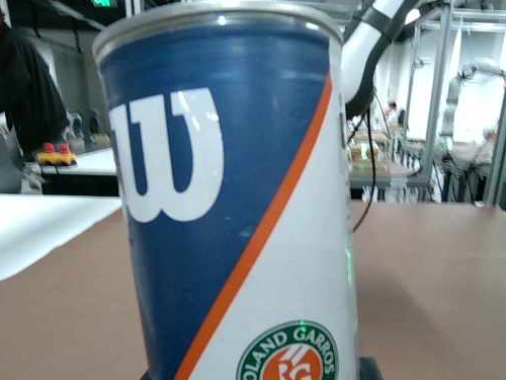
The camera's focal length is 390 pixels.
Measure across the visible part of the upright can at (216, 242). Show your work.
Real size ~ 6.4 cm
Edges: (130, 250), (350, 230)
Size in the image = sqrt((350 - 130)**2 + (250 - 230)**2) = 221 px
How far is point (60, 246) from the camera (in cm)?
82.3
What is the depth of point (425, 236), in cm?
96.1
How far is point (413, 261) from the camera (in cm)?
79.8
